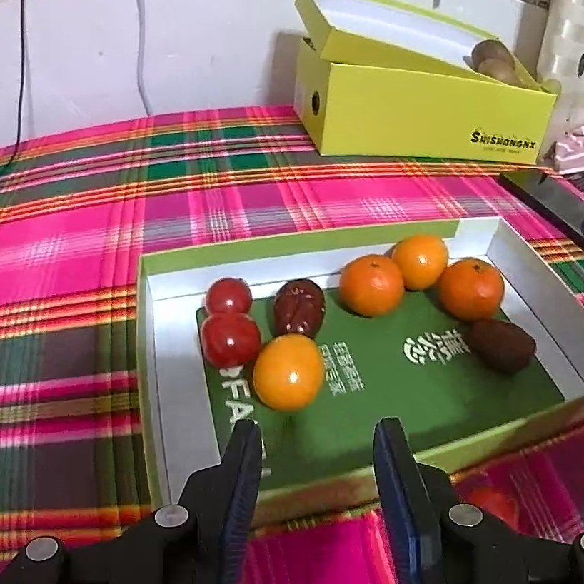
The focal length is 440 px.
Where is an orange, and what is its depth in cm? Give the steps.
Pixel: (421, 256)
Opposite edges: (412, 236), (433, 283)
Span in pixels = √((433 − 412)² + (283 − 236)²) = 51 px
Physical span ≈ 3.2 cm
Distance from the camera = focal length × physical span ÷ span in pixels = 440 × 3.2 ÷ 51 = 27.6 cm
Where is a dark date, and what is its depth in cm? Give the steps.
Pixel: (298, 305)
Opposite edges: (272, 306), (324, 309)
Span in pixels = √((324 − 272)² + (309 − 306)²) = 52 px
Physical span ≈ 2.8 cm
Distance from the camera = focal length × physical span ÷ span in pixels = 440 × 2.8 ÷ 52 = 23.7 cm
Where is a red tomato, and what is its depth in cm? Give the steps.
Pixel: (230, 337)
Opposite edges: (230, 313), (230, 367)
Span in pixels = 367 − 313 = 54 px
Physical span ≈ 2.7 cm
Distance from the camera = focal length × physical span ÷ span in pixels = 440 × 2.7 ÷ 54 = 22.0 cm
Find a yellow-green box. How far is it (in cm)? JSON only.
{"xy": [385, 76], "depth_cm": 36.0}
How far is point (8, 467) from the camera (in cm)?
16.8
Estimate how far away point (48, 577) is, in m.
0.055
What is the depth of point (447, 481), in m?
0.092
